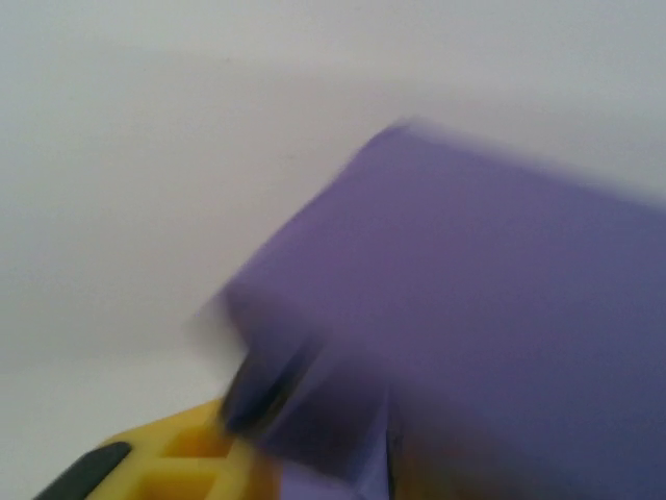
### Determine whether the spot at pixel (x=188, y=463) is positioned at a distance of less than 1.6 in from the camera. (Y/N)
N

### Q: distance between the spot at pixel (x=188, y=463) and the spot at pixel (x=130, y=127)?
Around 6.6 in, point to point.

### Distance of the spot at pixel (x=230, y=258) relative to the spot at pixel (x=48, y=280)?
Approximately 2.9 in.

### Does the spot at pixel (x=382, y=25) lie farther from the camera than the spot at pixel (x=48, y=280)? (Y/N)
Y

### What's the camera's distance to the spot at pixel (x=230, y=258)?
Approximately 6.9 in.

